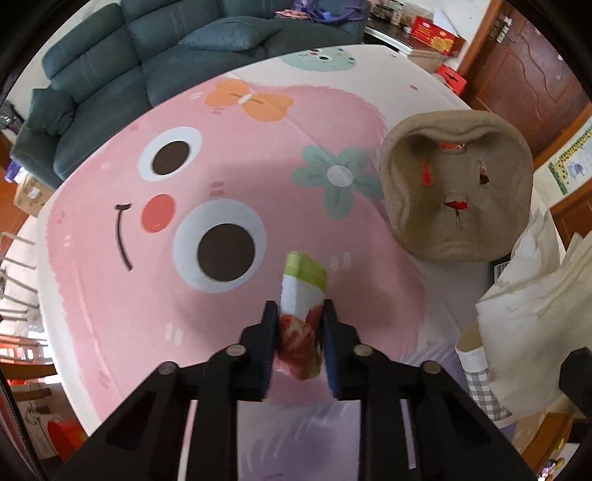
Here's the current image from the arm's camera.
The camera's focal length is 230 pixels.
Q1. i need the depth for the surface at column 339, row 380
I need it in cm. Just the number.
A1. 6.9

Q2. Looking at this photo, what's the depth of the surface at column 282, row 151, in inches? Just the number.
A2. 6.9

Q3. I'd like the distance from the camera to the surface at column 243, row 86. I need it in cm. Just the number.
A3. 20.5

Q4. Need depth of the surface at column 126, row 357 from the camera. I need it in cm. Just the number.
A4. 12.1

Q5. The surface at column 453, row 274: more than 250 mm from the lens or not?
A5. no

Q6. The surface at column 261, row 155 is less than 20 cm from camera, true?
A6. yes

